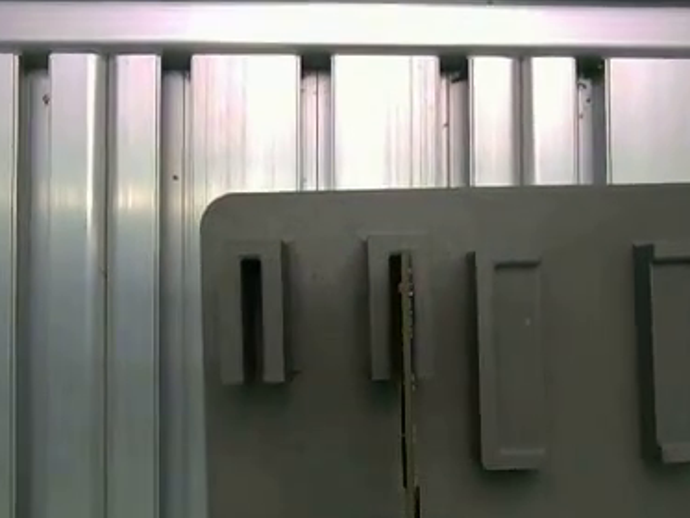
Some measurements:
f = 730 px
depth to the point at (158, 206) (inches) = 8.3
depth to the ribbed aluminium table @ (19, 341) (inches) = 8.2
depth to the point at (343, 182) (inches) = 8.2
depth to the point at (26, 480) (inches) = 8.1
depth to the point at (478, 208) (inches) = 7.9
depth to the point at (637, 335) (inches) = 7.8
